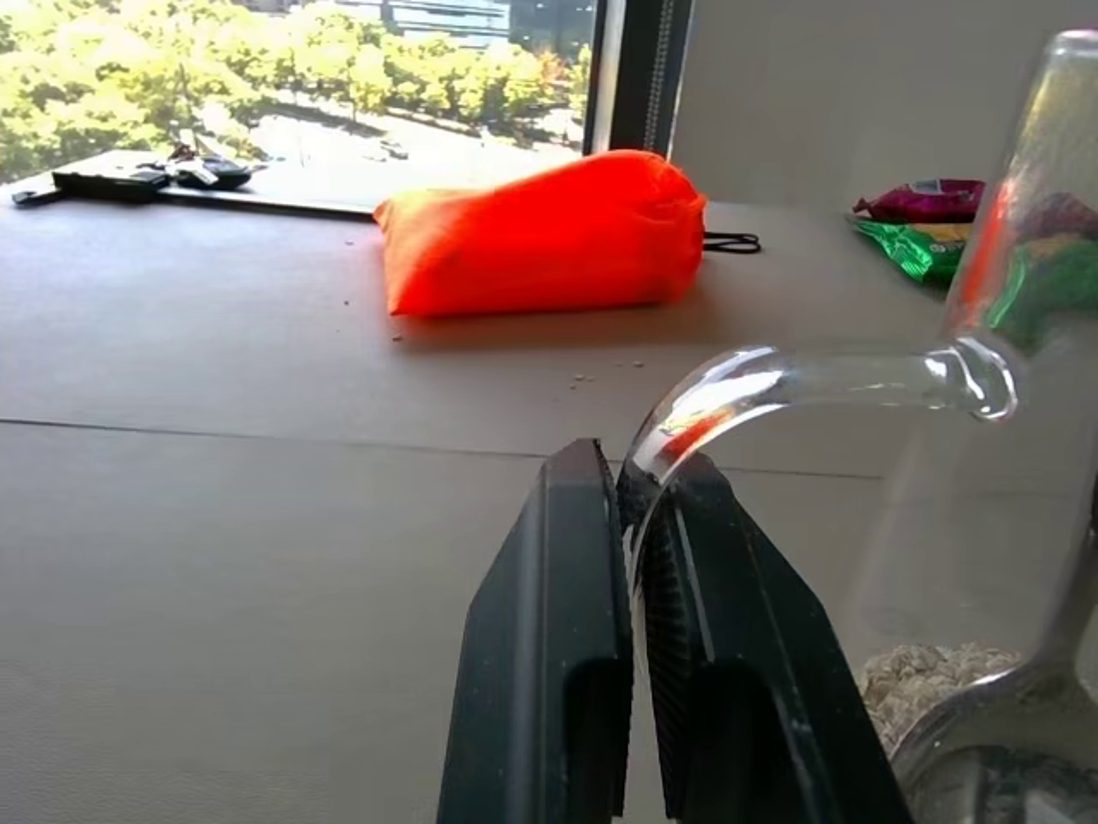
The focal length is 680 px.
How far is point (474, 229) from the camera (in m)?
0.298
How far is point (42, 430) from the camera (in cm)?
20.2
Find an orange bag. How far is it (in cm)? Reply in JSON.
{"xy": [604, 230], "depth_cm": 30.5}
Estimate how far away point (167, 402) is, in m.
0.220
